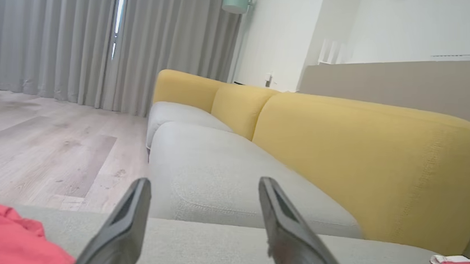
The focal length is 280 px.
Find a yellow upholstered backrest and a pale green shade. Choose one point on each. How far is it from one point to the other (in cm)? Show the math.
Yellow upholstered backrest: at (405, 162), depth ≈ 72.8 cm
Pale green shade: at (236, 0), depth ≈ 291.7 cm
Gap in the image plane ≈ 177.7 cm
Depth gap = 291.7 - 72.8 = 218.9 cm
Distance = sqrt(gap in the image plane^2 + depth gap^2) = sqrt(177.7^2 + 218.9^2) = 281.9 cm
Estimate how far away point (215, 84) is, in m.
2.81
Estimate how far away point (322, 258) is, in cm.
7.0
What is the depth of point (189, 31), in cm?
343.0
